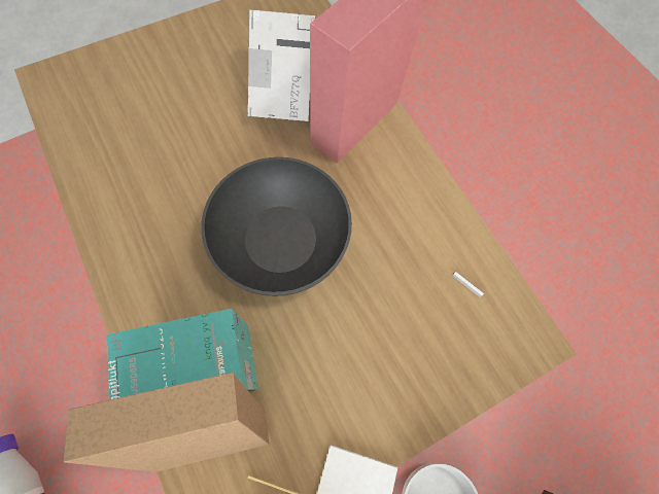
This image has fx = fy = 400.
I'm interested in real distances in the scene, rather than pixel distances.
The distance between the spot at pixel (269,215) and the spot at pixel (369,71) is 18.8cm.
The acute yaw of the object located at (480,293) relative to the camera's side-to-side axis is 41 deg.
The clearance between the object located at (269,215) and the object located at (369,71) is 4.3cm.
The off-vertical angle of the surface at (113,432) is 78 deg.
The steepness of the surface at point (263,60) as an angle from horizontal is 39 deg.
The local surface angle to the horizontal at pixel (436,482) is 0 deg.
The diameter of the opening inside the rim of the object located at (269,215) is 14.7cm.
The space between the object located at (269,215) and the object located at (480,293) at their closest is 12.9cm.
